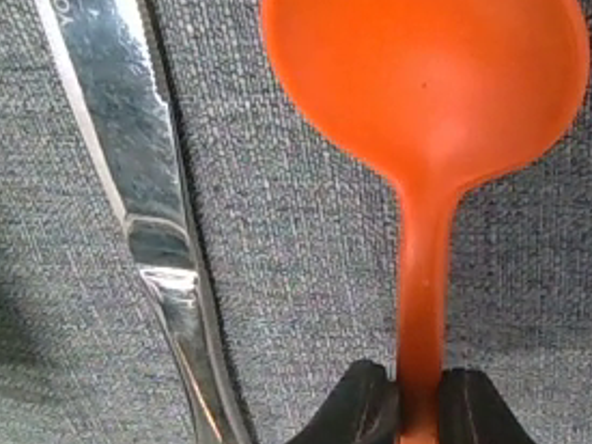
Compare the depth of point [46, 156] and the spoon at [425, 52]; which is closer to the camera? the spoon at [425, 52]
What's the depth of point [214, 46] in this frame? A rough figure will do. 129 millimetres
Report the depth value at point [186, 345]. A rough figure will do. 172 millimetres
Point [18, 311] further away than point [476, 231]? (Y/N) Y
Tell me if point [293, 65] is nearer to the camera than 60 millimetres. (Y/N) N
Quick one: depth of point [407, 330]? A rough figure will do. 131 millimetres
